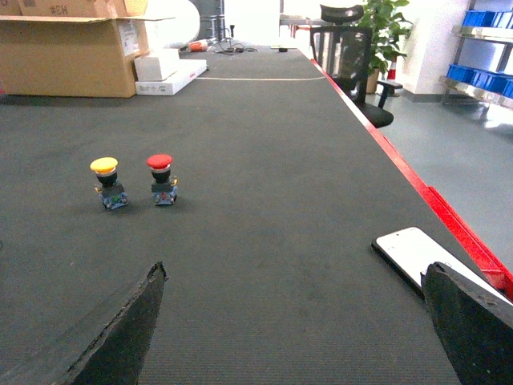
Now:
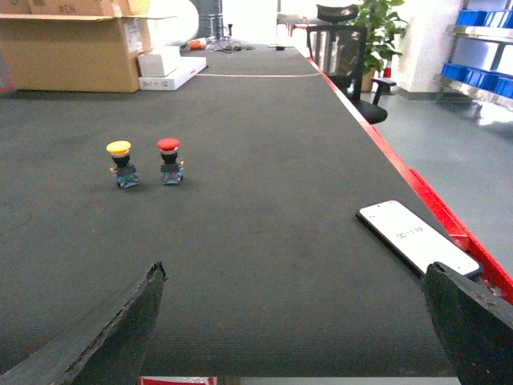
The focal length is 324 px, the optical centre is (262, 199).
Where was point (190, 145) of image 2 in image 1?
[186, 158]
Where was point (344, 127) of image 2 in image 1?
[352, 137]
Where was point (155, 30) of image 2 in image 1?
[153, 32]
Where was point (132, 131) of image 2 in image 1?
[125, 142]
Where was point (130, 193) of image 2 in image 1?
[117, 216]
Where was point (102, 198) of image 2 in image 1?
[85, 222]
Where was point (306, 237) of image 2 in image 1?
[315, 273]
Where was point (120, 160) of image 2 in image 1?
[106, 179]
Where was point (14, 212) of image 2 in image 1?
out of view
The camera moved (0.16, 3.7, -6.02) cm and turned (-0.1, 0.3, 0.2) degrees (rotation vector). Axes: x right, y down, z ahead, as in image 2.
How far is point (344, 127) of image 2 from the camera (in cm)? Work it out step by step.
Same point in image 1: (352, 137)
Lens distortion: small
Without the rotation = (352, 137) rotated by (0.1, -0.3, -0.2) degrees = (350, 136)
Shift in y = 136 - 127 = 9 px, too small to triangulate
Depth by eye ~ 89.2 cm
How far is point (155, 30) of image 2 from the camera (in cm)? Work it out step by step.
Same point in image 1: (153, 32)
Lens distortion: small
Without the rotation = (153, 32) rotated by (0.1, -0.3, -0.2) degrees = (150, 31)
Shift in x = 150 - 155 = -5 px, too small to triangulate
Depth by eye ~ 135.9 cm
